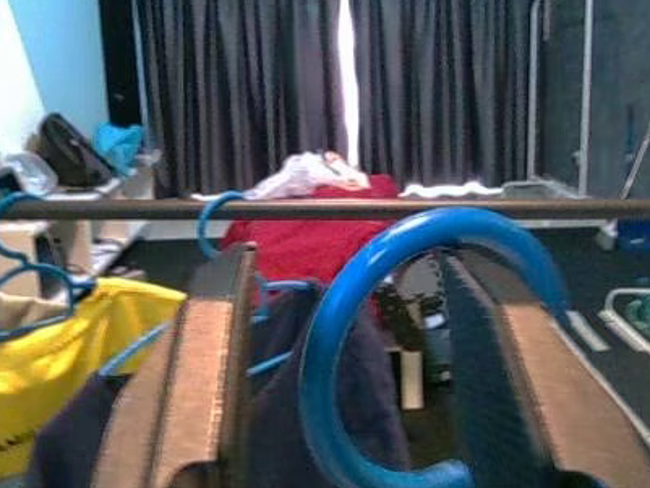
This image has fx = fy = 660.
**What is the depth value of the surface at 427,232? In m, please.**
0.108 m

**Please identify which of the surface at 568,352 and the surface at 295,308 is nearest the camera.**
the surface at 568,352

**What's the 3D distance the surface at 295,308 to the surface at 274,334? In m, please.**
0.027 m

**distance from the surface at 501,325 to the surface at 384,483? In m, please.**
0.046 m

